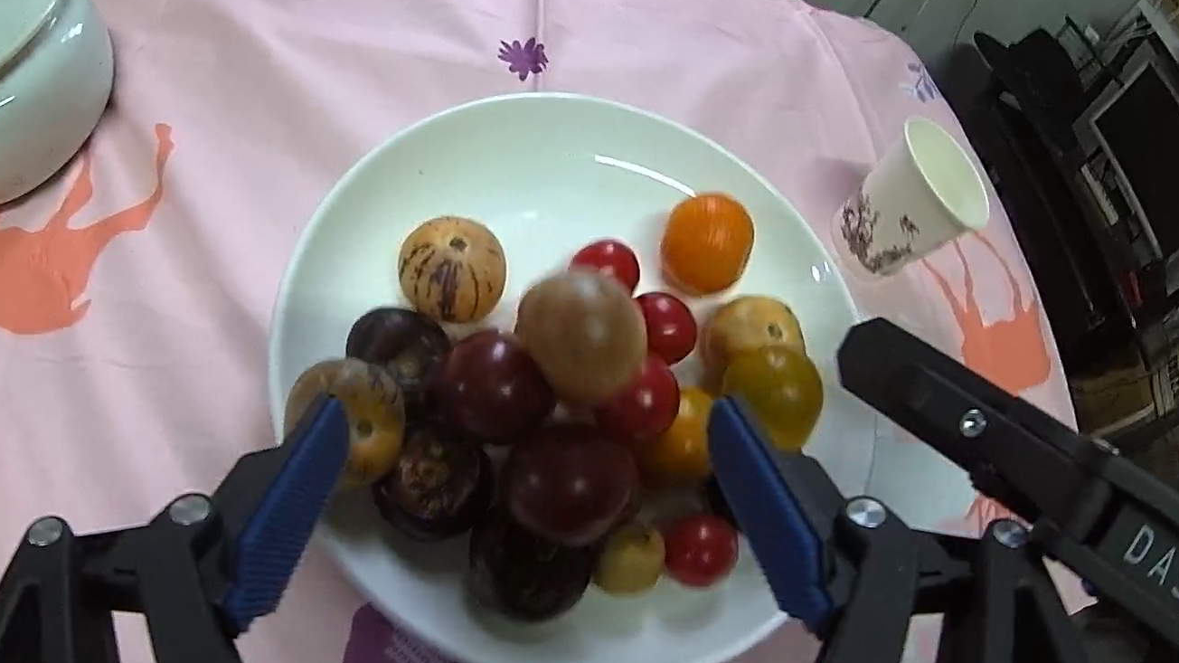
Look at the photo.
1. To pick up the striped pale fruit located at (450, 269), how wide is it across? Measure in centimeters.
My estimate is 4.1 cm.
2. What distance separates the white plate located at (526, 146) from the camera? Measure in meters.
About 0.264 m.
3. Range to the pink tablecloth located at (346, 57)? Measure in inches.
About 11.2 in from the camera.
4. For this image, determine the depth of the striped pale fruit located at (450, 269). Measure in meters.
I'd say 0.199 m.
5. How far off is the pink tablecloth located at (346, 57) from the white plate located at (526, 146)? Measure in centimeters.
Approximately 11.6 cm.
